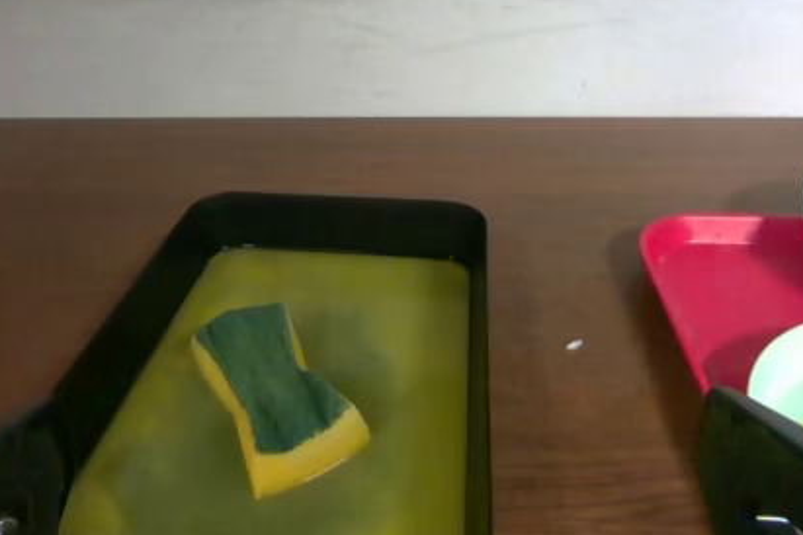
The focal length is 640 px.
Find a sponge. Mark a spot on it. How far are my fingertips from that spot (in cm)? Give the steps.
Where the fingertips would meet: pixel (381, 427), depth ≈ 9.5 cm
Sponge: pixel (274, 397), depth ≈ 28.1 cm
Ahead = object depth − fingertip depth = 28.1 − 9.5 = 18.6 cm
Right of the fingertips ≈ -4.9 cm
Down from the fingertips ≈ 5.3 cm
Total distance = √(ahead² + right² + down²) = √(18.6² + (-4.9)² + 5.3²) = 20.0 cm
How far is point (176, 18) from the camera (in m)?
0.586
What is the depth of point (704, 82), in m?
0.593
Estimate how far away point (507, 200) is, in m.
0.484
